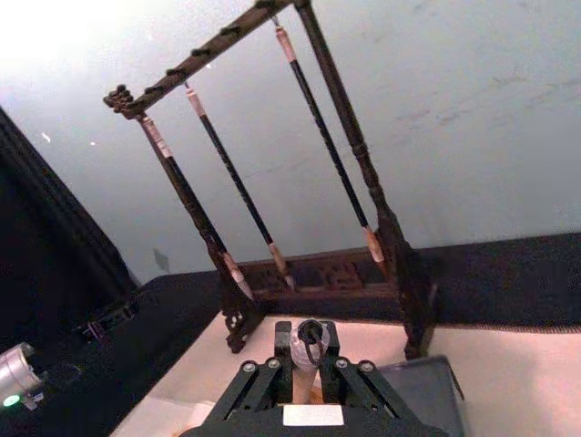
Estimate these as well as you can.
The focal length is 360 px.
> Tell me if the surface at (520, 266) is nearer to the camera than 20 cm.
no
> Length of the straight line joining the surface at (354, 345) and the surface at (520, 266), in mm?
199 mm
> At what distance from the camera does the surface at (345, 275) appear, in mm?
386 mm
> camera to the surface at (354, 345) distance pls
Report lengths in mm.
401 mm
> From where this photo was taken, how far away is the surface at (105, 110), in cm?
72.4 cm
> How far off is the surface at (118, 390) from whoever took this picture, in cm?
54.1 cm
